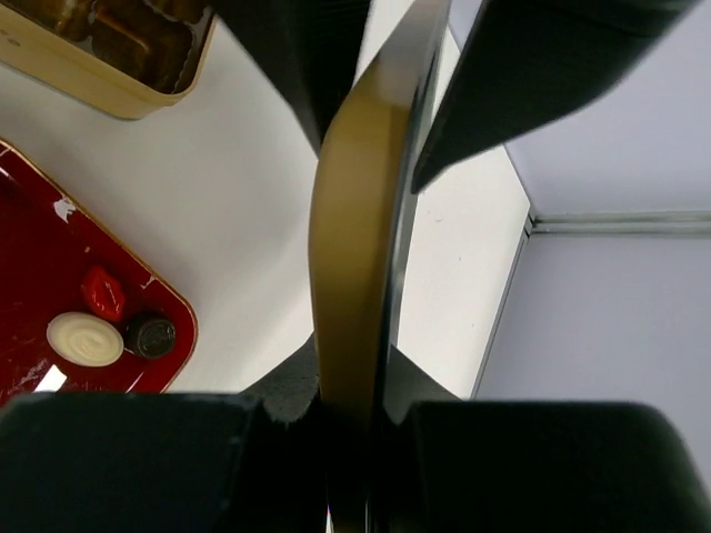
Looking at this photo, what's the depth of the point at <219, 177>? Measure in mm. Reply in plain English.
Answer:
The point at <219, 177> is at a depth of 294 mm.
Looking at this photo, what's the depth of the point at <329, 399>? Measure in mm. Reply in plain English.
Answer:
The point at <329, 399> is at a depth of 74 mm.
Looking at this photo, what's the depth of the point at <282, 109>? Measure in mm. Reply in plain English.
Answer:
The point at <282, 109> is at a depth of 331 mm.
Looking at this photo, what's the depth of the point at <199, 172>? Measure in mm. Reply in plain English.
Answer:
The point at <199, 172> is at a depth of 284 mm.
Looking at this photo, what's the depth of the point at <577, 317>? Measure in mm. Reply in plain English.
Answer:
The point at <577, 317> is at a depth of 672 mm.
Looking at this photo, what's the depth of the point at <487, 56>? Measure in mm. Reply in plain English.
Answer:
The point at <487, 56> is at a depth of 61 mm.
